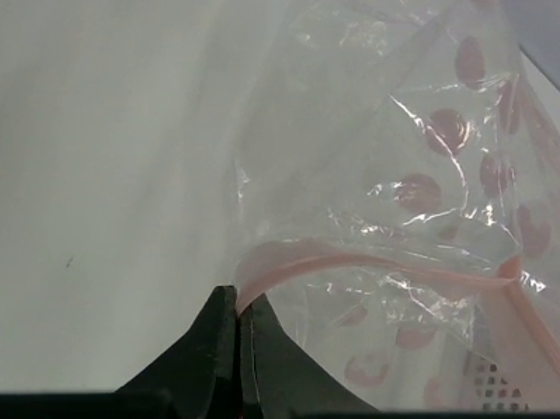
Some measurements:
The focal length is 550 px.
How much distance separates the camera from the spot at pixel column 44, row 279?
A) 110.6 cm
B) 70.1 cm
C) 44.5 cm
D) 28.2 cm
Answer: D) 28.2 cm
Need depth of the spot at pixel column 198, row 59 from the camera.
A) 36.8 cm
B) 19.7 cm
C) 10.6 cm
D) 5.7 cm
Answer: A) 36.8 cm
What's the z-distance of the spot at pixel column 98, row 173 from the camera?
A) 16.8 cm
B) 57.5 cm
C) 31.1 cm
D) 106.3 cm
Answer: C) 31.1 cm
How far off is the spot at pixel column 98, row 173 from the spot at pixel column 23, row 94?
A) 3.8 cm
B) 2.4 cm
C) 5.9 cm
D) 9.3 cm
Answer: C) 5.9 cm
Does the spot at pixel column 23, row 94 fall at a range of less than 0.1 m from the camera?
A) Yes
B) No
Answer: B) No
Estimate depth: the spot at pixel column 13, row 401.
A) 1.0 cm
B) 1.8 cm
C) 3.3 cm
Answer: C) 3.3 cm
